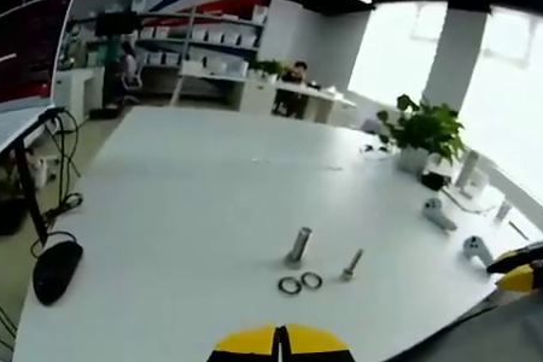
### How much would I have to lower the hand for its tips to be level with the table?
About 0.173 meters

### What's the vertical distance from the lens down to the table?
About 0.282 meters

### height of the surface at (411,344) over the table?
About 0.000 meters

